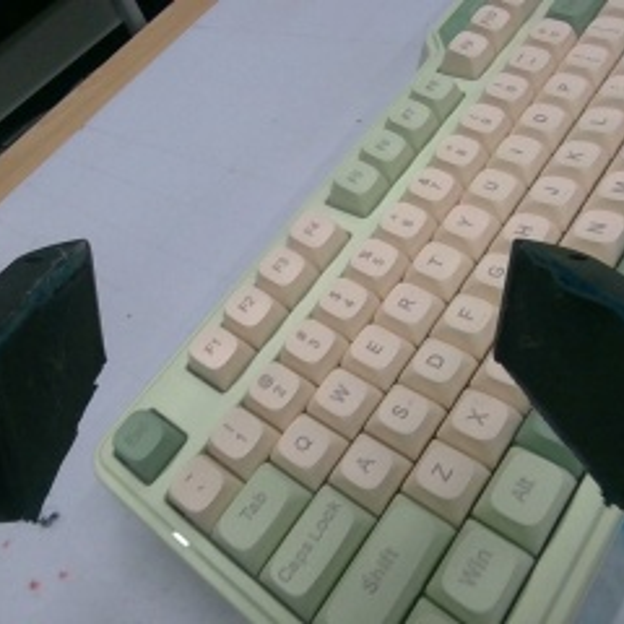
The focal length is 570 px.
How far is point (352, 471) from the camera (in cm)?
15.8
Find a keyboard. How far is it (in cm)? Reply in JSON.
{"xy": [334, 453], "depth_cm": 16.6}
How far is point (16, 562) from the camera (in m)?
0.21
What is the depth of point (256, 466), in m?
0.17
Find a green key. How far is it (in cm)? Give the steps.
Location: (386, 575)
Edges: (356, 555), (414, 594)
Span in pixels = √((414 − 356)² + (594 − 555)²) = 70 px
Actual span ≈ 1.7 cm
Depth = focal length × actual span / span in pixels = 570 × 1.7 / 70 = 13.8 cm
